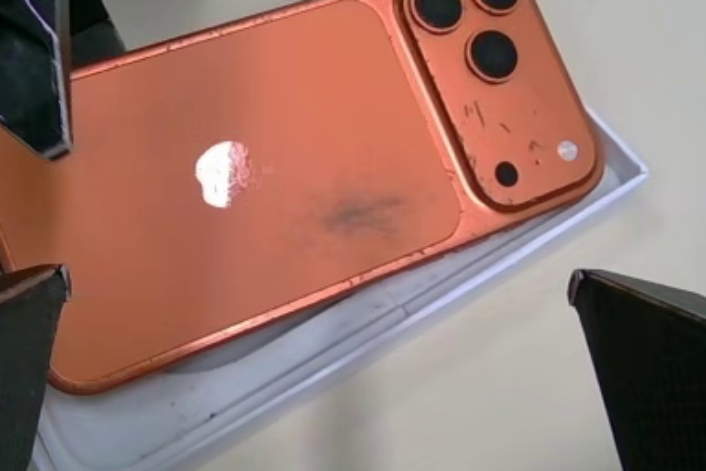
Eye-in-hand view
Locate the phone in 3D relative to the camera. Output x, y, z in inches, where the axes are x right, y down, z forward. 0.0, -0.7, 7.2
